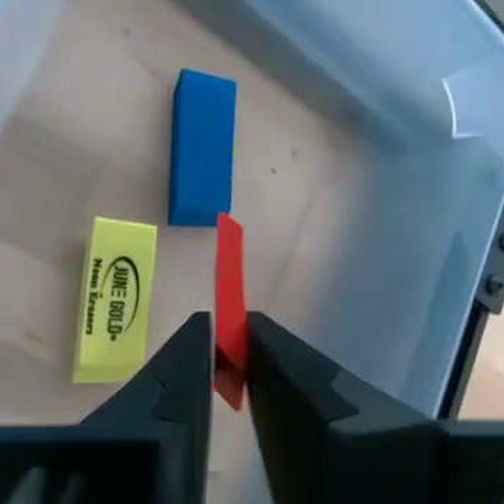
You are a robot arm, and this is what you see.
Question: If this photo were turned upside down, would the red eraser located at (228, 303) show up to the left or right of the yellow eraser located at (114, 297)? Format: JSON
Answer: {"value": "left"}

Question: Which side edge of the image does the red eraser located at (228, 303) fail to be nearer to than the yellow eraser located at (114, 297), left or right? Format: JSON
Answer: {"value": "left"}

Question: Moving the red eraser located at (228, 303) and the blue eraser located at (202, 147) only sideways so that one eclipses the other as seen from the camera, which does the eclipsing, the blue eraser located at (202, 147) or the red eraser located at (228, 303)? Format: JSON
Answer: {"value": "the red eraser"}

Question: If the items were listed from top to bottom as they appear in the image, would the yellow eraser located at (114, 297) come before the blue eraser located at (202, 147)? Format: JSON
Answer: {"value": "no"}

